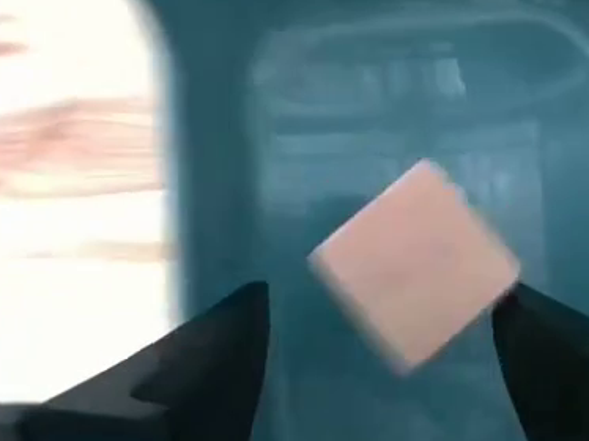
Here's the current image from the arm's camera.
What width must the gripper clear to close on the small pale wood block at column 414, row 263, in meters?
About 0.030m, judging by the image.

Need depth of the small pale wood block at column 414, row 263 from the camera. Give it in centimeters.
It's about 9.6cm away.

